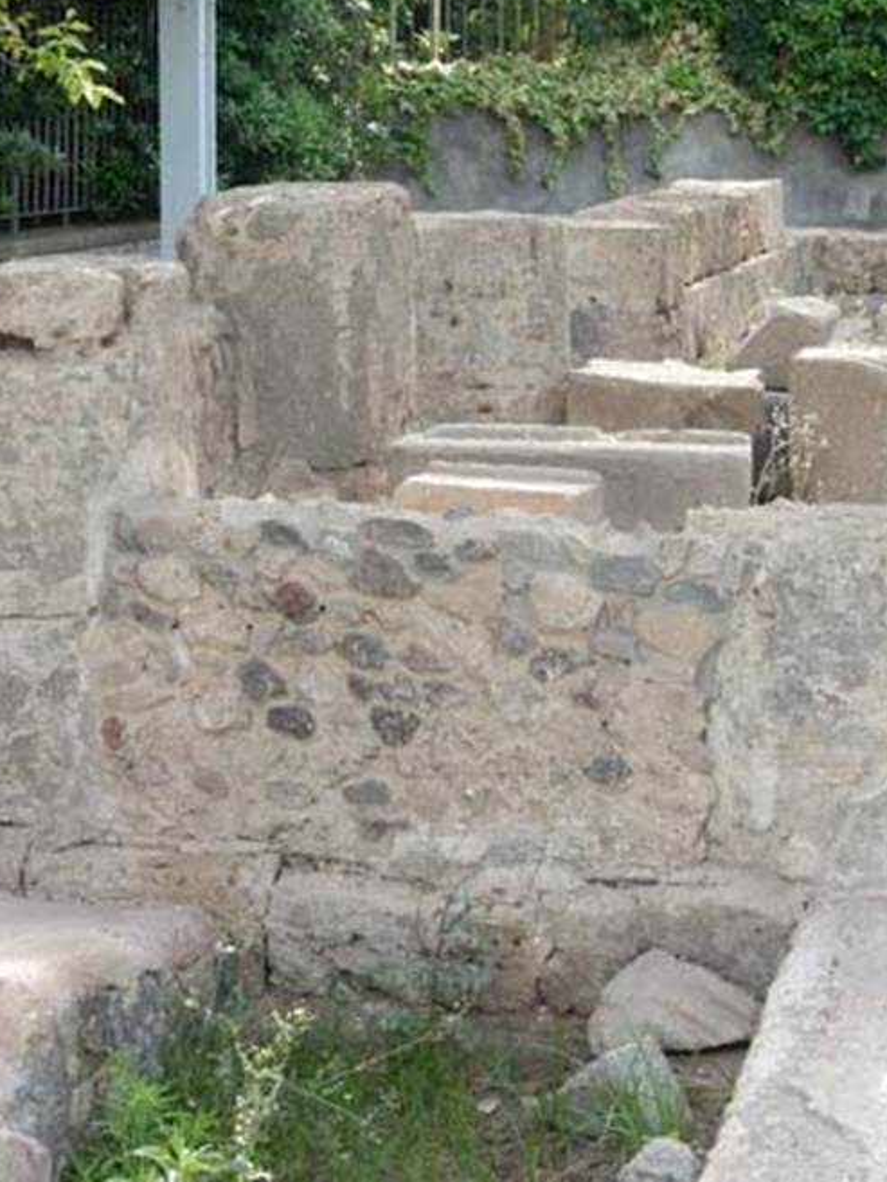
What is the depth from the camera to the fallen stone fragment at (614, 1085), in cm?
538.7
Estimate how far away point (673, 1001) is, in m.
5.676
